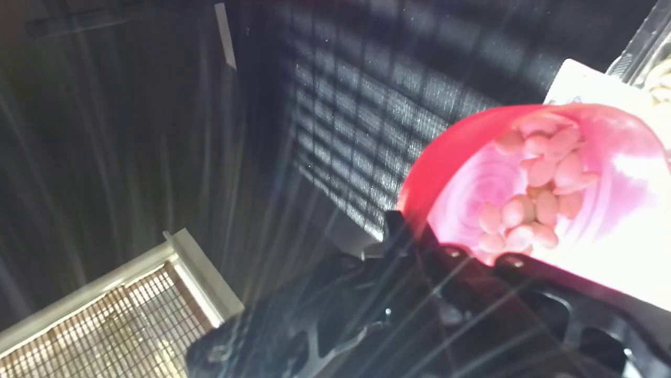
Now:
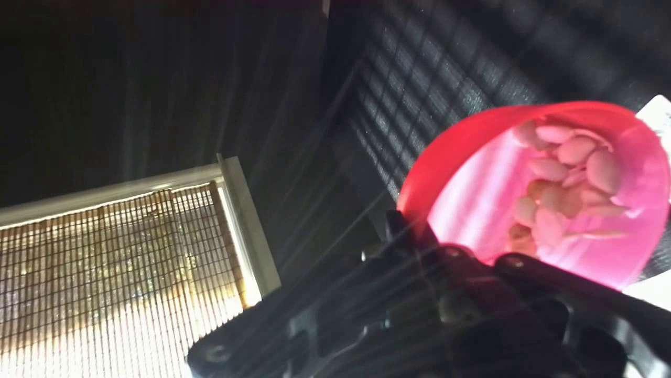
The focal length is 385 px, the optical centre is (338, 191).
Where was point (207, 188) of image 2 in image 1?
[163, 270]
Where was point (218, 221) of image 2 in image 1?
[185, 300]
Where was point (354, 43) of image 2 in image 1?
[270, 86]
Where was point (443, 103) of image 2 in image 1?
[374, 119]
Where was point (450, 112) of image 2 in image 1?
[384, 125]
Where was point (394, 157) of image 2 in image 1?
[344, 182]
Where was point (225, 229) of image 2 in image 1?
[195, 306]
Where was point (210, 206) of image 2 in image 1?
[171, 287]
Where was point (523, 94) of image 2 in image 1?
[446, 90]
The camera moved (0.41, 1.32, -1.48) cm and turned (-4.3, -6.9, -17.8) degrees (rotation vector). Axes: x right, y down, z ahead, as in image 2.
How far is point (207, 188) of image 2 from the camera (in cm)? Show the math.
Same point in image 1: (163, 270)
Lens distortion: small
With the camera's turn undone = (163, 270) rotated by (4.3, 6.9, 17.8) degrees = (206, 191)
Disparity in y = 191 − 188 = 3 px, too small to triangulate
Depth by eye ≈ 168.6 cm
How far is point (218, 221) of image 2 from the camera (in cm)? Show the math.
Same point in image 1: (185, 300)
Lens distortion: small
With the camera's turn undone = (185, 300) rotated by (4.3, 6.9, 17.8) degrees = (218, 224)
Disparity in y = 224 − 221 = 3 px, too small to triangulate
Depth by eye ≈ 160.5 cm
